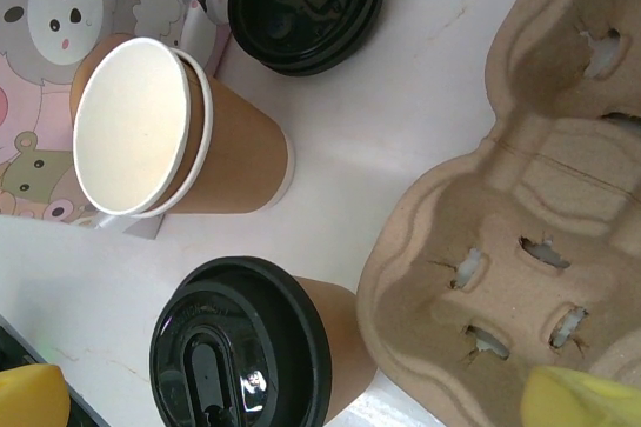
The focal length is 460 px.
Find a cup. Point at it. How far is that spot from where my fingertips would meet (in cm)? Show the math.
Where the fingertips would meet: pixel (294, 390), depth ≈ 9.4 cm
Cup: pixel (166, 141), depth ≈ 20.9 cm
Ahead = object depth - fingertip depth = 20.9 - 9.4 = 11.5 cm
Right of the fingertips ≈ -5.6 cm
Down from the fingertips ≈ -7.1 cm
Distance = sqrt(ahead^2 + right^2 + down^2) = sqrt(11.5^2 + (-5.6)^2 + (-7.1)^2) = 14.6 cm
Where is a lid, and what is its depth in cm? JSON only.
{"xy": [241, 366], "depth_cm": 17.1}
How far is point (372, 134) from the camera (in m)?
0.264
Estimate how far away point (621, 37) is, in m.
0.191
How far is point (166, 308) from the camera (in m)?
0.196
